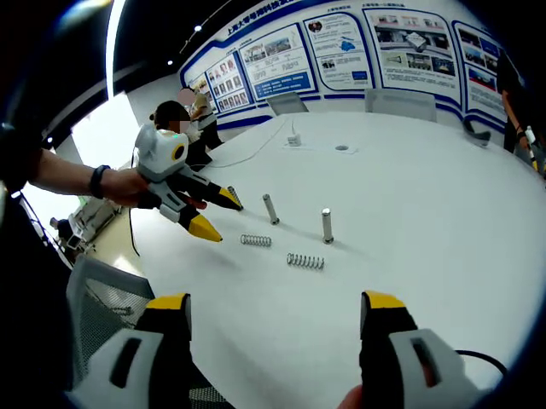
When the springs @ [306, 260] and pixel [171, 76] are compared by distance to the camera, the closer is the springs @ [306, 260].
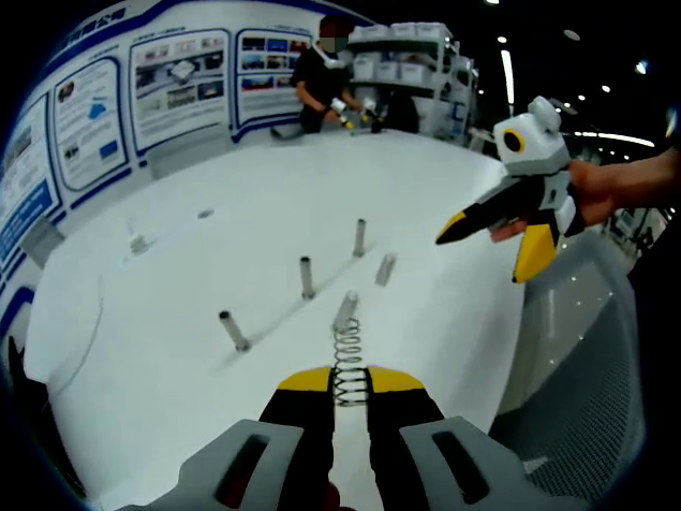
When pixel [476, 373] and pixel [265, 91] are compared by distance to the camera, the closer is pixel [476, 373].
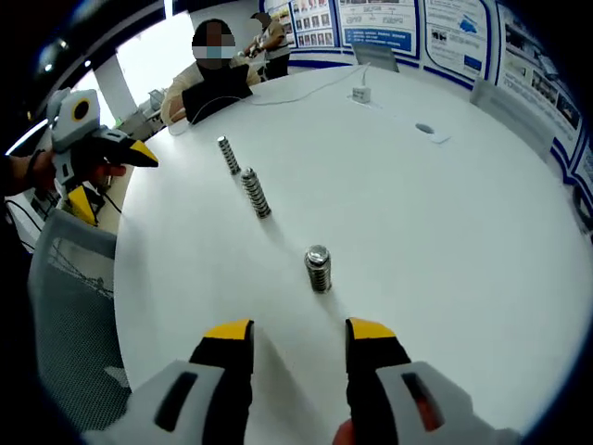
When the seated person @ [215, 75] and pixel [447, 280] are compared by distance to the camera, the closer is pixel [447, 280].
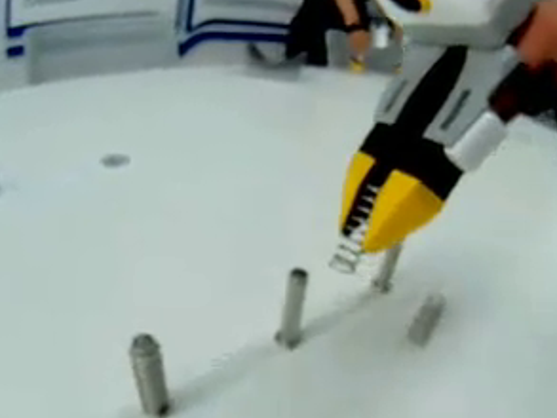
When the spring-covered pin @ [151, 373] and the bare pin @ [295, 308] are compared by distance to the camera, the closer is the spring-covered pin.
